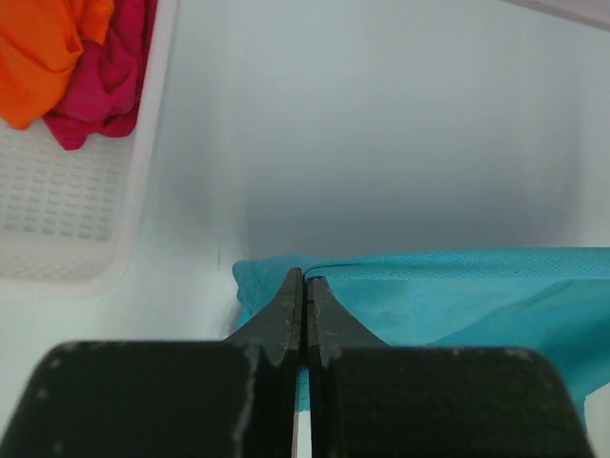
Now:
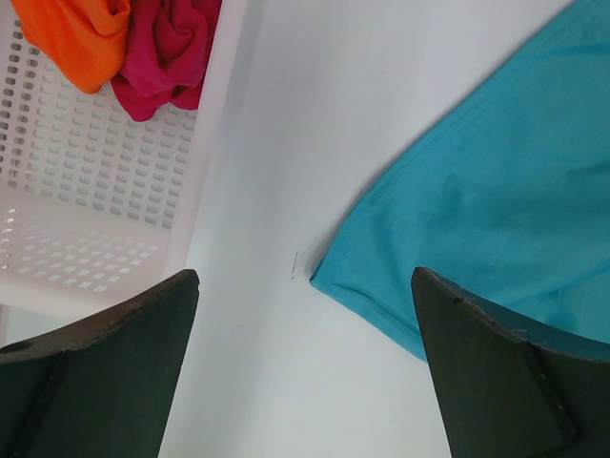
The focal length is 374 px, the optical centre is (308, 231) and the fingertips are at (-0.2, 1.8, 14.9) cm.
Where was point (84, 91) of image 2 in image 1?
[15, 127]
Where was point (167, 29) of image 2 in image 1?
[108, 66]
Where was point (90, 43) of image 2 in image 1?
[32, 82]
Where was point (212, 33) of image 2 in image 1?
[141, 71]
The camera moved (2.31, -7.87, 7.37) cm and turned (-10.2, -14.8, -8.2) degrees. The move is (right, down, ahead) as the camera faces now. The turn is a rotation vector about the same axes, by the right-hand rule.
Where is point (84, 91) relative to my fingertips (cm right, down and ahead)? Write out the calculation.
Same point in image 1: (15, 127)
Lens distortion: small
With the camera's turn undone = (15, 127) rotated by (10.2, 14.8, 8.2) degrees = (153, 40)
Parallax in x = 153 - 84 = 69 px
Pixels from centre = 153 - 308 = -155 px
Depth = (focal length * move right - pixels from centre * move ahead) / parallax = (374 * 2.31 - (-155) * 7.37) / 69 = (863.94 - (-1142.35)) / 69 = 2006.29 / 69 = 29.1 cm
Right of the camera: about -17.7 cm
Down from the camera: about -11.1 cm
Offset = (right, down, depth) - fingertips = (-17.7, -11.1, 29.1) - (-0.2, 1.8, 14.9) = (-17.5, -12.9, 14.2) cm
Would the fingertips close on that exact spot? no
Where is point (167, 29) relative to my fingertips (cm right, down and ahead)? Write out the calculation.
Same point in image 1: (108, 66)
Lens distortion: small
With the camera's turn undone = (108, 66) rotated by (10.2, 14.8, 8.2) degrees = (235, -22)
Parallax in x = 235 - 167 = 68 px
Pixels from centre = 235 - 308 = -73 px
Depth = (focal length * move right - pixels from centre * move ahead) / parallax = (374 * 2.31 - (-73) * 7.37) / 68 = (863.94 - (-538.01)) / 68 = 1401.95 / 68 = 20.6 cm
Right of the camera: about -7.9 cm
Down from the camera: about -11.3 cm
Offset = (right, down, depth) - fingertips = (-7.9, -11.3, 20.6) - (-0.2, 1.8, 14.9) = (-7.7, -13.1, 5.7) cm
Would the fingertips close on that exact spot? no
